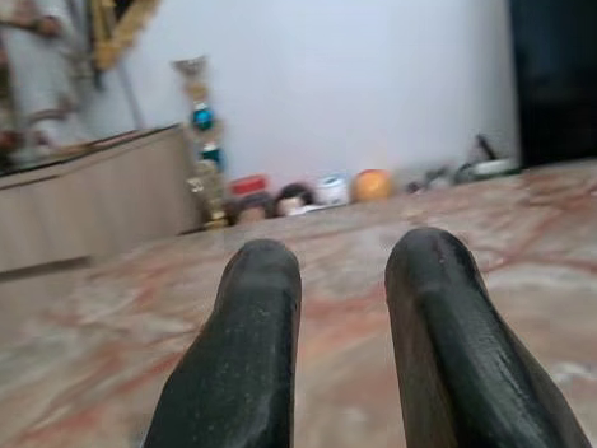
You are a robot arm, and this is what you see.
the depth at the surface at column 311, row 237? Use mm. About 730 millimeters
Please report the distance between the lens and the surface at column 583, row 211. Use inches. About 23.2 inches
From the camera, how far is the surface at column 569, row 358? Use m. About 0.339 meters
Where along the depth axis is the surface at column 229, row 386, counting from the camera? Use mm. About 61 millimeters
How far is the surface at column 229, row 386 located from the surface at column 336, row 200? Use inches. About 49.4 inches
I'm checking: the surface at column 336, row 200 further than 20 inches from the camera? Yes
